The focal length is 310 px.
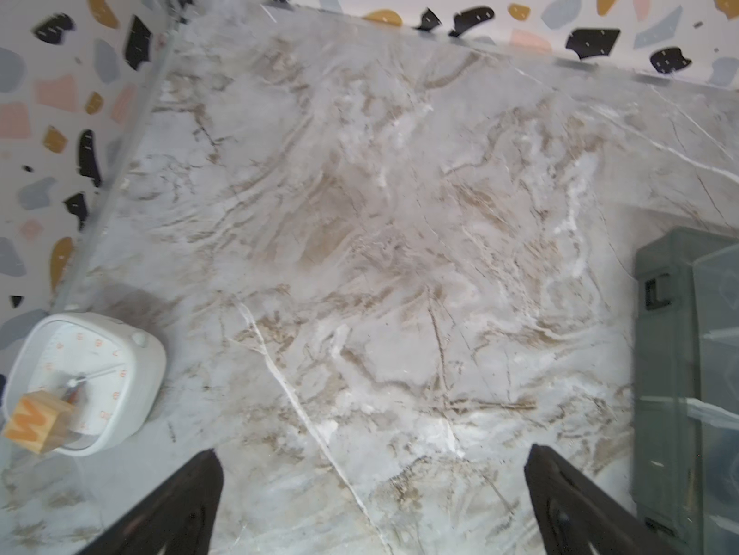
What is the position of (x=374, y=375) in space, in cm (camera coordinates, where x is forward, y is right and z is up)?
(28.1, 0.5, -8.4)

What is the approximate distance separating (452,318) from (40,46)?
45.3 centimetres

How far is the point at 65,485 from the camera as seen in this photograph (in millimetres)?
255

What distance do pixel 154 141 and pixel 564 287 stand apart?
17.62 inches

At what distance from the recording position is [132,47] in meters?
0.400

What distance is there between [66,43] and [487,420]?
0.530 metres

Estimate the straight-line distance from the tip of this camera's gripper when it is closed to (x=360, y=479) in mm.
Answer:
197

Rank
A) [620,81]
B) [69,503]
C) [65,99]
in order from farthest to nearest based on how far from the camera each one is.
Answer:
[620,81], [65,99], [69,503]

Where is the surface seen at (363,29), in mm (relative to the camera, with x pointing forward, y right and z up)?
(390, -6, 277)

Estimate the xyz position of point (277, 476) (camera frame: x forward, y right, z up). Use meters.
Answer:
(0.258, -0.077, -0.157)

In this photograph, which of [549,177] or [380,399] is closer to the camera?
[380,399]

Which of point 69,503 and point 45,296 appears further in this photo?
point 45,296

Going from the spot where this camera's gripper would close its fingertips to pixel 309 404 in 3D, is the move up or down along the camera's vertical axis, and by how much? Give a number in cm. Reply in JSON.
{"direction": "down", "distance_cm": 5.1}

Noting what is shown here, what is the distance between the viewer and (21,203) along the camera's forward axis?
1.008 feet

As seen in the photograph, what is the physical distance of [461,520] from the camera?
25.0cm

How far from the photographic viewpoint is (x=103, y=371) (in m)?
0.242

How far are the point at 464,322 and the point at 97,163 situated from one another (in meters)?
0.446

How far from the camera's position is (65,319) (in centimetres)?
24.2

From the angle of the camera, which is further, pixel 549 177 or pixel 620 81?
pixel 620 81

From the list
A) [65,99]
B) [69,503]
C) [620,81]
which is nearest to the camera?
[69,503]

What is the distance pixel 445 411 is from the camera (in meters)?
0.273

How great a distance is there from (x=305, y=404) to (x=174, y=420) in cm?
11.3

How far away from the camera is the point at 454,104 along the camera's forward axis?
1.190 feet

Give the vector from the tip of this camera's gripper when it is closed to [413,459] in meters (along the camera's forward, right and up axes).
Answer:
(0.171, 0.037, -0.092)

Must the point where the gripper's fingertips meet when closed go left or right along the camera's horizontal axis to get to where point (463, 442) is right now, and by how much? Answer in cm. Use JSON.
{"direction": "right", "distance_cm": 8.1}

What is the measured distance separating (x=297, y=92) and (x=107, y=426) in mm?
344

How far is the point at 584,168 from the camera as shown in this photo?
0.343m
